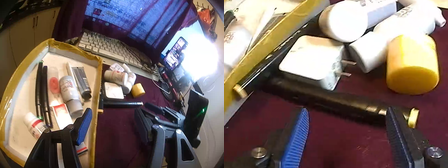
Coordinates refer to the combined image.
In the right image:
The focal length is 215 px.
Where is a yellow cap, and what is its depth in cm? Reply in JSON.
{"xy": [412, 64], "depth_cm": 14.0}
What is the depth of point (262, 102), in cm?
19.1
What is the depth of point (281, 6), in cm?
29.6
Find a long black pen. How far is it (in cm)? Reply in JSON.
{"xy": [329, 99], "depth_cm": 16.5}
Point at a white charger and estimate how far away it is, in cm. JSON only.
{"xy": [313, 61], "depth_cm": 18.3}
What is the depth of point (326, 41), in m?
0.195
